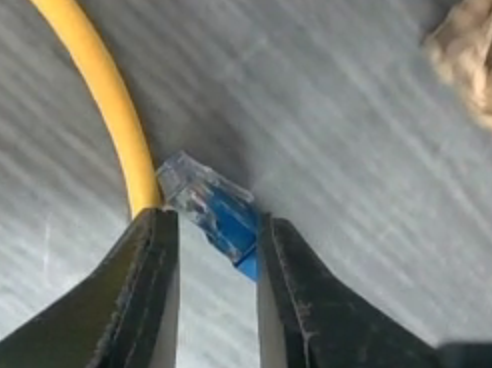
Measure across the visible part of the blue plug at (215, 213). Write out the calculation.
Actual span ~ 1.1 cm
Opposite edges: (202, 229), (238, 189)
Span in the image = sqrt((238 - 202)**2 + (229 - 189)**2) = 54 px
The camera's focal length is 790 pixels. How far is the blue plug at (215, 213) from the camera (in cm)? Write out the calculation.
Depth = focal length * actual span / span in the image = 790 * 1.1 / 54 = 16.1 cm
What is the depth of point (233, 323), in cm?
17.5
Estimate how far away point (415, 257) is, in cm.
18.0
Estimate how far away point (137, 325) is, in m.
0.092
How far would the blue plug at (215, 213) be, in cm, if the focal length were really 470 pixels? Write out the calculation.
Depth = focal length * actual span / span in the image = 470 * 1.1 / 54 = 9.6 cm
